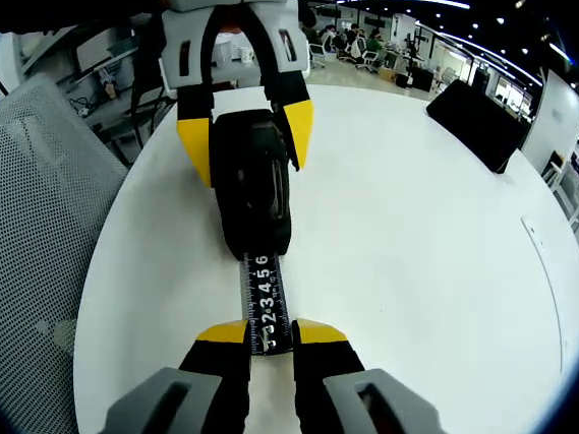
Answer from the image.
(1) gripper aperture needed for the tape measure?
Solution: 2.2 centimeters
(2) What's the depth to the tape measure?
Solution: 13.2 centimeters
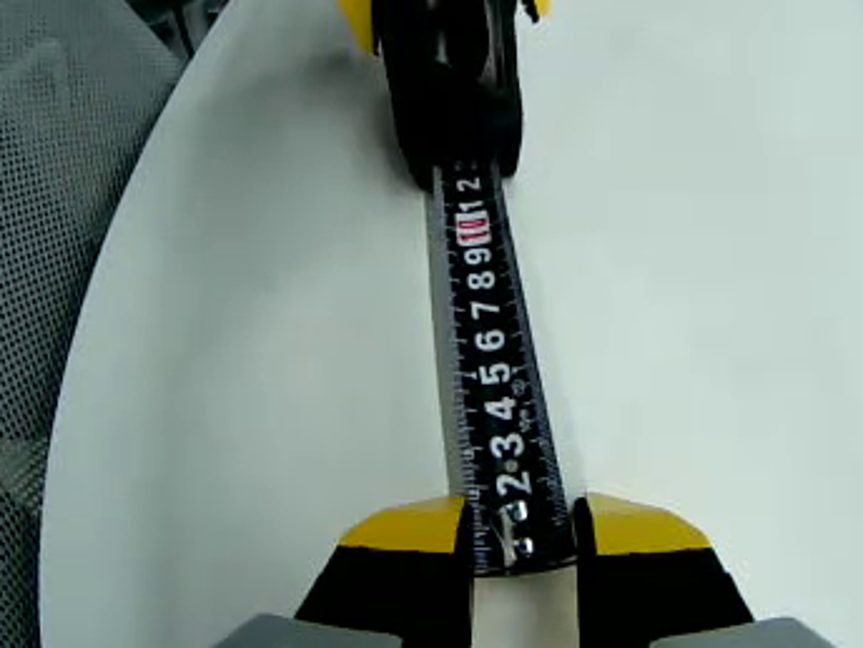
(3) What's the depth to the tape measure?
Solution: 12.2 centimeters
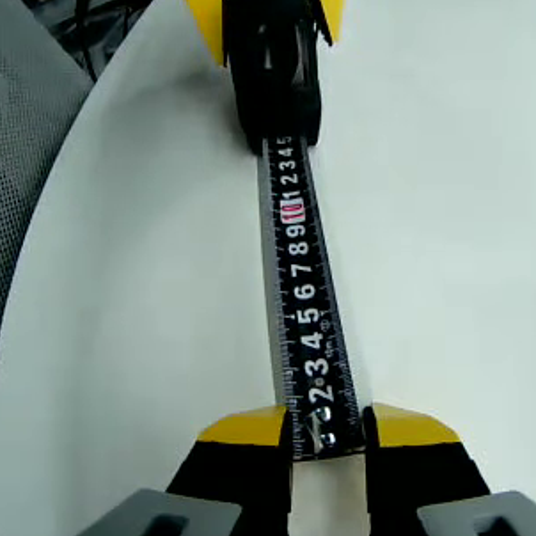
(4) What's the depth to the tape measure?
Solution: 11.7 centimeters
